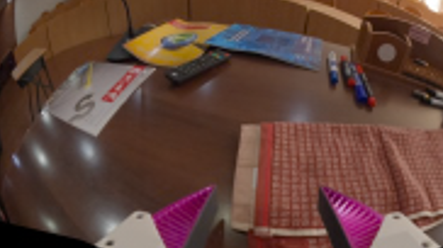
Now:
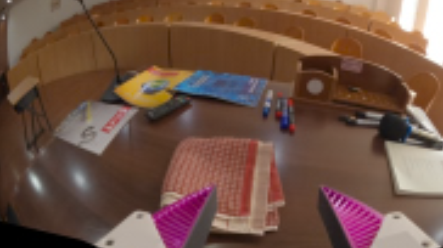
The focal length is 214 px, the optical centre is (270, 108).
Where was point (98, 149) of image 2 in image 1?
[95, 127]
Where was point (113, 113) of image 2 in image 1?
[120, 74]
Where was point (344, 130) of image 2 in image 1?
[418, 109]
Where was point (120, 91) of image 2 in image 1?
[132, 46]
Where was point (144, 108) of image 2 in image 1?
[165, 67]
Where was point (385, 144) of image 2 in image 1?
out of view
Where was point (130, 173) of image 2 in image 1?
[141, 168]
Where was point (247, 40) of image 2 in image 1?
[276, 2]
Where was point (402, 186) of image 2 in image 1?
out of view
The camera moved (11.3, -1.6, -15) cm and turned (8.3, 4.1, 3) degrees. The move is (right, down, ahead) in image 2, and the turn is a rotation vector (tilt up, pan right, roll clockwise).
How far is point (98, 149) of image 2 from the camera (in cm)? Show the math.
Same point in image 1: (95, 127)
Lens distortion: too large to triangulate
Depth ≈ 38.4 cm
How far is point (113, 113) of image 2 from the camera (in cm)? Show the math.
Same point in image 1: (120, 74)
Lens distortion: too large to triangulate
Depth ≈ 51.2 cm
